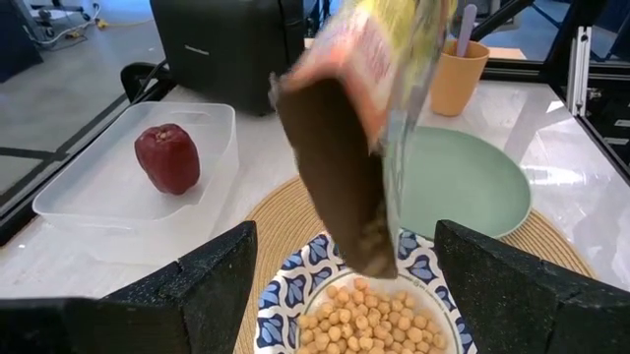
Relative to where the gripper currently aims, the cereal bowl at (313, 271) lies 1.5 cm to the left and 12.2 cm down.
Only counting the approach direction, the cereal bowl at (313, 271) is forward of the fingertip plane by 14.7 cm.
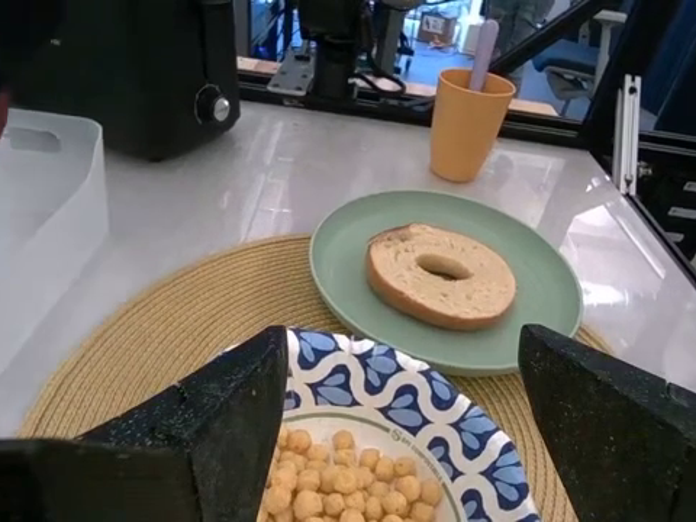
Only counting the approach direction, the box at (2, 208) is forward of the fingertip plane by 26.8 cm.
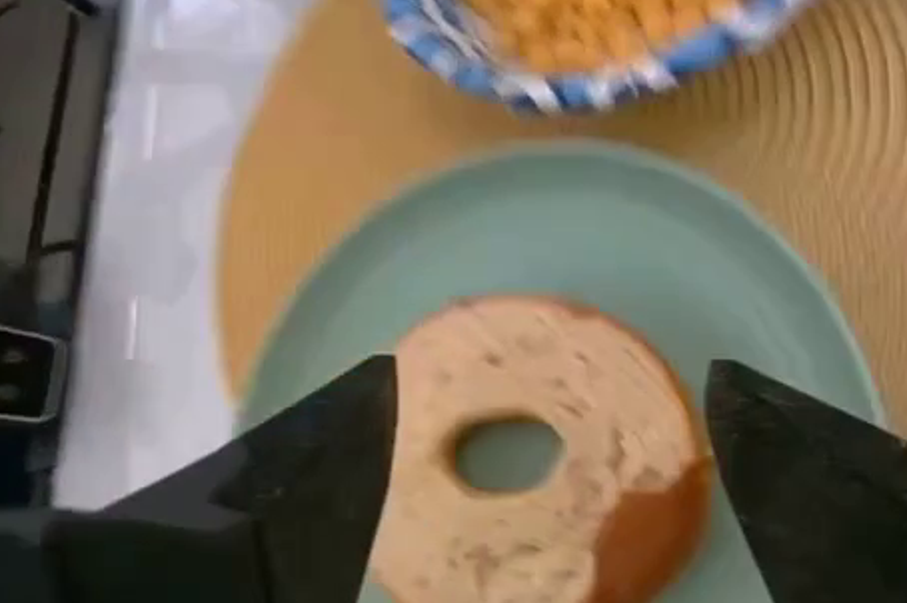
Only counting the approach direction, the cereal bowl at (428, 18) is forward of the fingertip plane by 16.7 cm.
